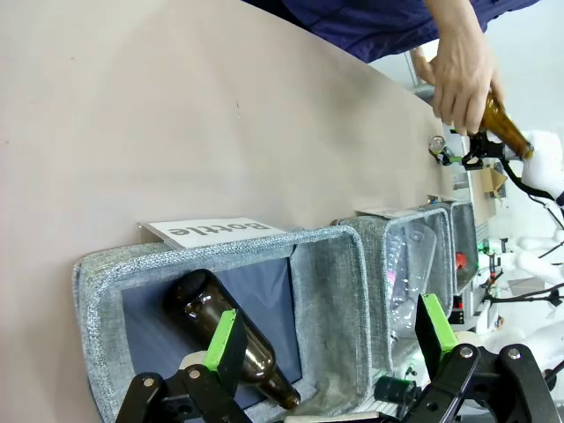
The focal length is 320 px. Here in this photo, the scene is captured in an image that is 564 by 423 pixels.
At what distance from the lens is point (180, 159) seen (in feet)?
0.958

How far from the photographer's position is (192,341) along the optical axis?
28.3 centimetres

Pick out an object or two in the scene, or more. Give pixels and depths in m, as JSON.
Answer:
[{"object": "bin", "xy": [266, 298], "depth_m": 0.351}]

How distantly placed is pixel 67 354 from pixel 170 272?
0.119 m

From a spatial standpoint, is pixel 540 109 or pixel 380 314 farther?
pixel 540 109

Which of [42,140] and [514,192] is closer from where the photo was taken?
[42,140]

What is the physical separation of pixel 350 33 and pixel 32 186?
587 mm

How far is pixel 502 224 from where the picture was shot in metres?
2.848

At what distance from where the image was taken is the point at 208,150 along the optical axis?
316mm

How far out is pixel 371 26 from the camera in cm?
51.7

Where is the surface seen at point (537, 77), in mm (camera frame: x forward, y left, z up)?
(2539, -2839, 1721)

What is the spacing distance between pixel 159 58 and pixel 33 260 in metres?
0.226

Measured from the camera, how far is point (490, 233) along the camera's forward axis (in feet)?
8.154

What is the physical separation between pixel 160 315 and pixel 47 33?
28.4cm

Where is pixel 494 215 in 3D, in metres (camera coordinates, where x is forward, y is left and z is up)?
(2.357, -1.782, 0.106)

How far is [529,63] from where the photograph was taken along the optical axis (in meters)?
2.521

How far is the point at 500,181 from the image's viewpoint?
2054mm

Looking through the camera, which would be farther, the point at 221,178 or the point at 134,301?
the point at 221,178
